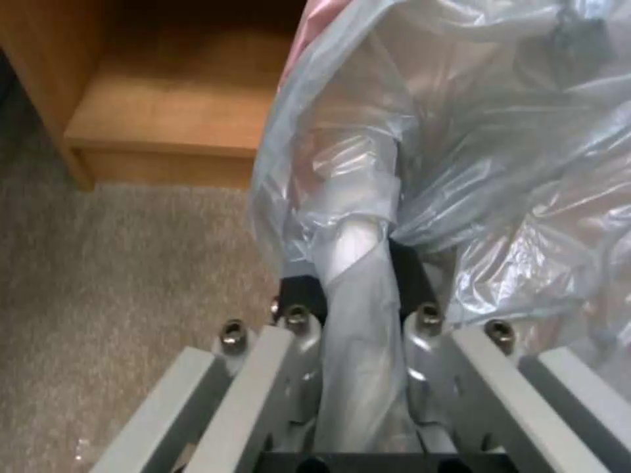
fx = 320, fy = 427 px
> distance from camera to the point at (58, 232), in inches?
14.3 in.
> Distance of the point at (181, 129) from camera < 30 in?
Yes.
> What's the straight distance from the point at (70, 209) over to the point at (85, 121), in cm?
8.2 cm.
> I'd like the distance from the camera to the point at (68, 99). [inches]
14.0 in.
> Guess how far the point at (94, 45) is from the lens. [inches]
15.5 in.
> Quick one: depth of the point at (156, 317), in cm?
33.8 cm.
